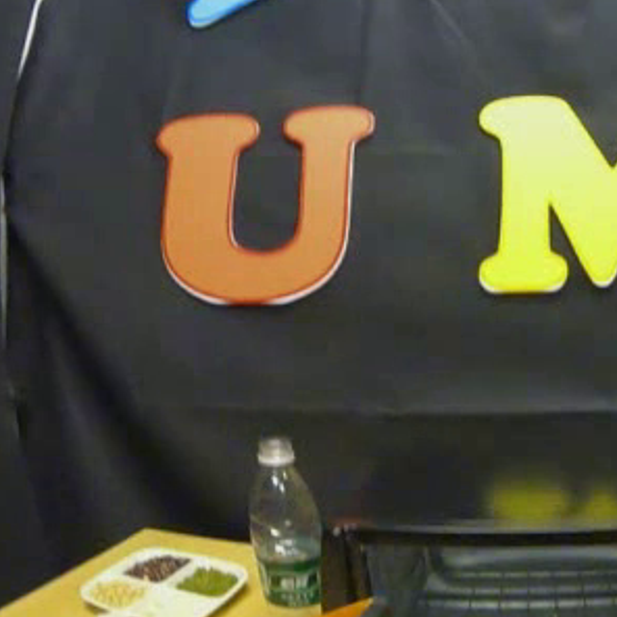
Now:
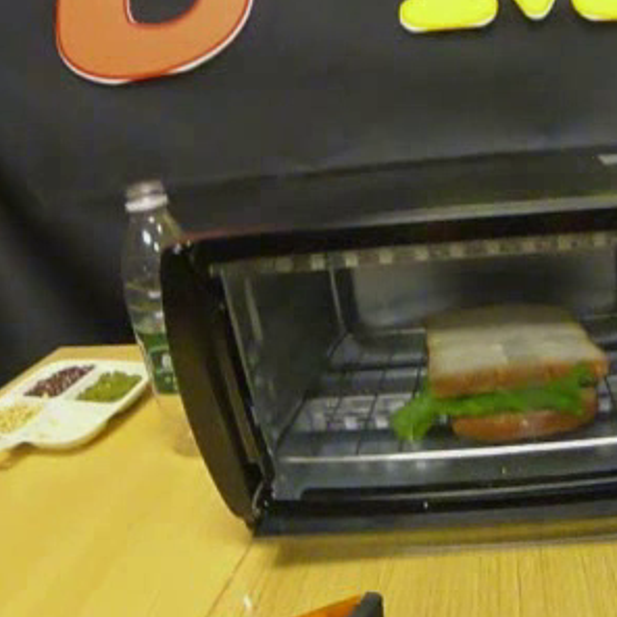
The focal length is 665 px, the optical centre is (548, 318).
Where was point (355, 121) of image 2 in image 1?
[439, 366]
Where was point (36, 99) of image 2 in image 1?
[139, 298]
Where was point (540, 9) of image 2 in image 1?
[606, 276]
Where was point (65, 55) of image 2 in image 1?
[169, 264]
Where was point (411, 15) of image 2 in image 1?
[490, 276]
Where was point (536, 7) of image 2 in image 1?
[602, 274]
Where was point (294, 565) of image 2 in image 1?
out of view
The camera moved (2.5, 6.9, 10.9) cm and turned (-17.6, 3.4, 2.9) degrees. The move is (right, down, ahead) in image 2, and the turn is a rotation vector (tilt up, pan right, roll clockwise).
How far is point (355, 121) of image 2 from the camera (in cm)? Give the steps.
Same point in image 1: (439, 366)
Lens distortion: too large to triangulate
Depth: about 65.6 cm
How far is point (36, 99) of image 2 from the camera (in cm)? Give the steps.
Same point in image 1: (139, 298)
Lens distortion: too large to triangulate
Depth: about 58.6 cm
